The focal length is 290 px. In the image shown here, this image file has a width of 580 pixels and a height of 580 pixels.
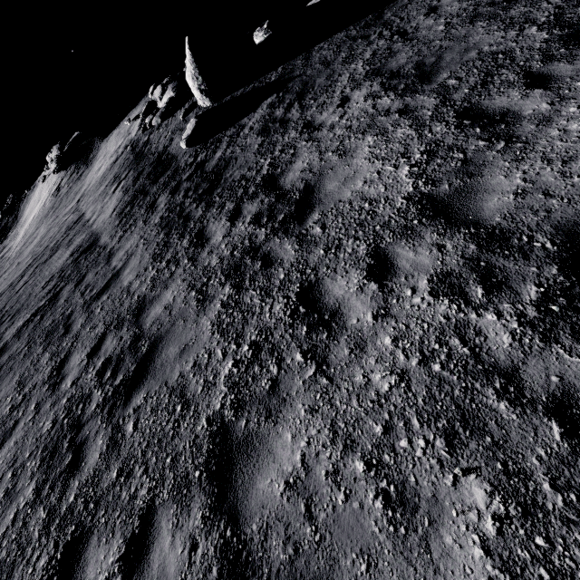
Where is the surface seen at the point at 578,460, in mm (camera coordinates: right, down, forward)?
(1915, 1133, 1924)

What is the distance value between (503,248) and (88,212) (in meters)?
16.1

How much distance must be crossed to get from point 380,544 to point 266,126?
9899 millimetres

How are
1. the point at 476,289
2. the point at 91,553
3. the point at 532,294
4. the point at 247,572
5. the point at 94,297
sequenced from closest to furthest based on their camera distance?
the point at 247,572, the point at 532,294, the point at 476,289, the point at 91,553, the point at 94,297

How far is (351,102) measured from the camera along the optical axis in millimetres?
7227

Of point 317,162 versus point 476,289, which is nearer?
point 476,289

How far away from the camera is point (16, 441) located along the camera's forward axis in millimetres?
5258

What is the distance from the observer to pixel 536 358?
2385 millimetres

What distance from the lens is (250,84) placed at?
11773 millimetres

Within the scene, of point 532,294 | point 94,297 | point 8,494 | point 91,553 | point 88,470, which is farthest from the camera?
point 94,297

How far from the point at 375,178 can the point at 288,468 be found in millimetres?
4484

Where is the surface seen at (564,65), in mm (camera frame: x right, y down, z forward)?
(4258, -3483, 4504)

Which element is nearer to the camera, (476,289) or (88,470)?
(476,289)

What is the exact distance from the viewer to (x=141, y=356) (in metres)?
5.07

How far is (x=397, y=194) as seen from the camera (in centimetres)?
449

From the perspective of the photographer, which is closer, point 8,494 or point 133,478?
point 133,478

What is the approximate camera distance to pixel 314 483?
260 cm

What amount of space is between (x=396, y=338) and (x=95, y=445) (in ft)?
14.7

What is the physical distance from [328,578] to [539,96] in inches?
255

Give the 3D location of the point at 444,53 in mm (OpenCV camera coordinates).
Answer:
(3461, -5309, 6496)

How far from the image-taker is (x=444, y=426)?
2.40m

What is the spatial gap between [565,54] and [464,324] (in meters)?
5.25

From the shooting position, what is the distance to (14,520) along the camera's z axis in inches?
160
